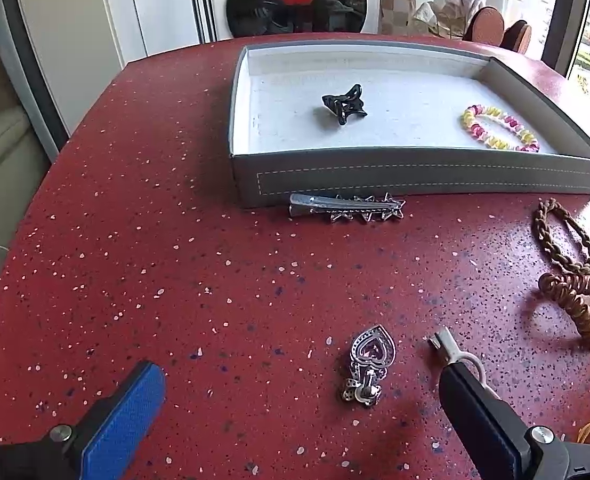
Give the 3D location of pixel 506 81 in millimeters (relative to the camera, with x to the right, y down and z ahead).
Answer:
(236, -186, 285)

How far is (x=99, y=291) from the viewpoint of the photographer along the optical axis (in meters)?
0.15

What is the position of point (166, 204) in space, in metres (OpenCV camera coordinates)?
(-0.080, -0.023, 0.193)

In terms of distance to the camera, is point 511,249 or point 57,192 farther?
point 57,192

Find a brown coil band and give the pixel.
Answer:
[579,306]

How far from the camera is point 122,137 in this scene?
259 millimetres

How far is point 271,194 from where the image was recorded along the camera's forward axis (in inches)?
6.99

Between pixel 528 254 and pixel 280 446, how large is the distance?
166 mm

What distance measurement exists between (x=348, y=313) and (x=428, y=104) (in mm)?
215

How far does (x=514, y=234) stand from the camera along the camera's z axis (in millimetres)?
165

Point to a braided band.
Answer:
(563, 237)

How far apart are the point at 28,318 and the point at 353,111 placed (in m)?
0.26

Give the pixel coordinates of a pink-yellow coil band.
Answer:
(500, 128)

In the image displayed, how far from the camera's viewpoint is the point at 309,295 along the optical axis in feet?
0.48

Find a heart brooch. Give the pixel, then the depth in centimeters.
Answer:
[369, 365], 11.8 centimeters

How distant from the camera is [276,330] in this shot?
0.14 meters

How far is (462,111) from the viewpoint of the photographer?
0.25m

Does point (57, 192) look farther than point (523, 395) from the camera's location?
Yes

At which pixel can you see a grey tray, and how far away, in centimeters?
(403, 170), 17.1 centimeters

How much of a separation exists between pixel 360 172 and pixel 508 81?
0.28 meters

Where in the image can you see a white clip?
(462,355)

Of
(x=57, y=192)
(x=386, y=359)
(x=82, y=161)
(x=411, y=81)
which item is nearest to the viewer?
(x=386, y=359)

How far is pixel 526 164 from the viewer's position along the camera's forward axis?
6.60 inches
